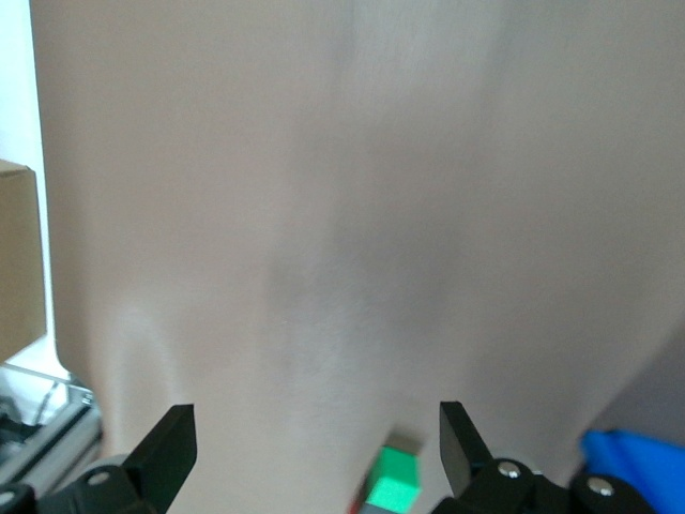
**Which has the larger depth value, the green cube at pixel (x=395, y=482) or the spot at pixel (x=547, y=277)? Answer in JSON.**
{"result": "green cube at pixel (x=395, y=482)"}

